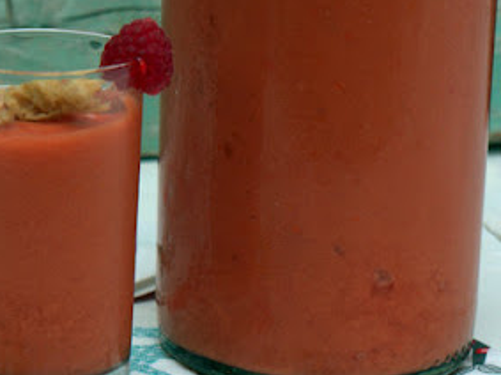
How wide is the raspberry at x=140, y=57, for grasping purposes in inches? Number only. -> 0.7
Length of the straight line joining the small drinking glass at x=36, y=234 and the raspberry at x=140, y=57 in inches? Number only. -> 2.1
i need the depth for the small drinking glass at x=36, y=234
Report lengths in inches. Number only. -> 23.3
